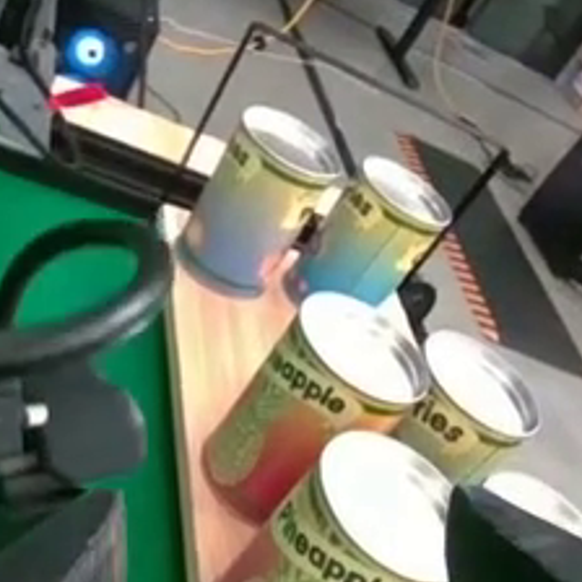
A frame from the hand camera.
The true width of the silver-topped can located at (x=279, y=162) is 2.3 in.
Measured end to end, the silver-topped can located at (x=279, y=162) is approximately 4.5 in.
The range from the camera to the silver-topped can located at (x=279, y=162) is 19.2 in.
